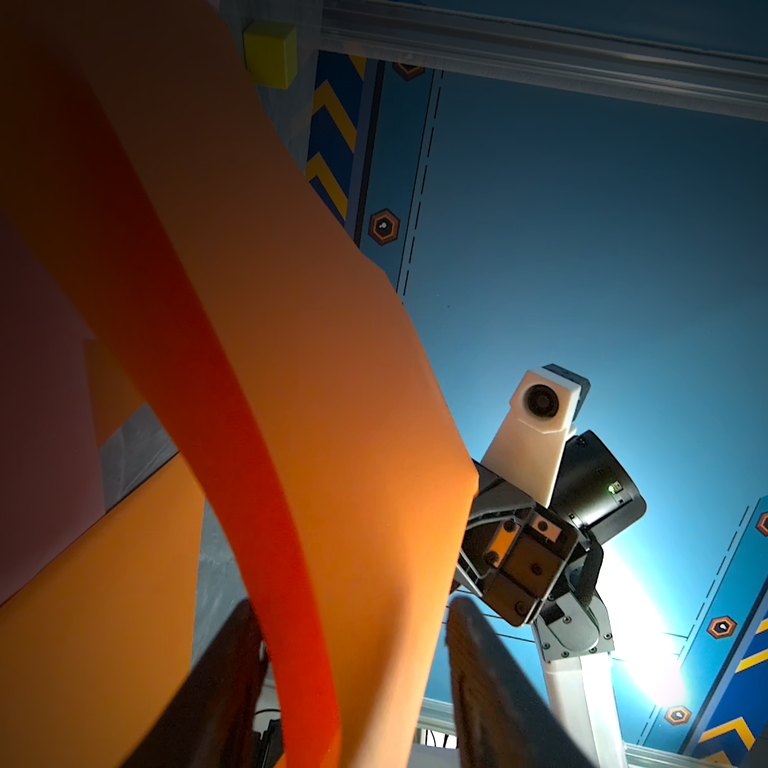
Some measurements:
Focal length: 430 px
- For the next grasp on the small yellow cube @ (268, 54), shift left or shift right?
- left
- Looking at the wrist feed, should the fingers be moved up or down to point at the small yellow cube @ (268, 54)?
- up
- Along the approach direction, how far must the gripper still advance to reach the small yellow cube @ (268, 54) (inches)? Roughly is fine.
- approx. 12 inches
